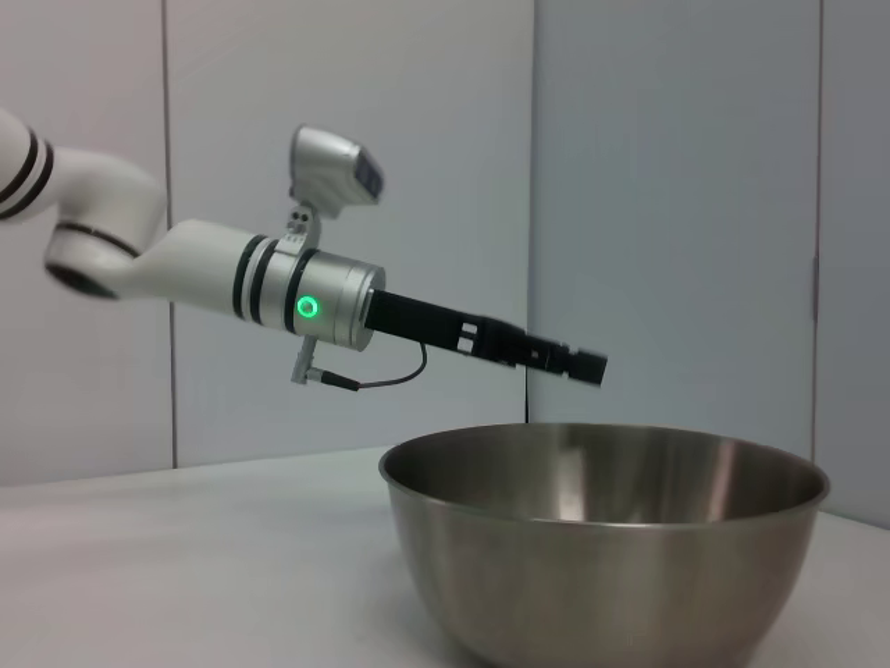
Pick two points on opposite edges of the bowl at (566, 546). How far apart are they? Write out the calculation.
True size ≈ 17.7 cm
Edge pixels: (402, 546), (807, 546)
Size in the image = 807 - 402 = 405 px
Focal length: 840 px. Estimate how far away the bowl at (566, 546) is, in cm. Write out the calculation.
Distance = focal length * true size / size in the image = 840 * 17.7 / 405 = 36.7 cm
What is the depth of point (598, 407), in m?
0.93
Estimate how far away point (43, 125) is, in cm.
74.0
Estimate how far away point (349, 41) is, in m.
0.87
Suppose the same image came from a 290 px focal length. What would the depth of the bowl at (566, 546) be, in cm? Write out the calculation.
Distance = focal length * true size / size in the image = 290 * 17.7 / 405 = 12.7 cm
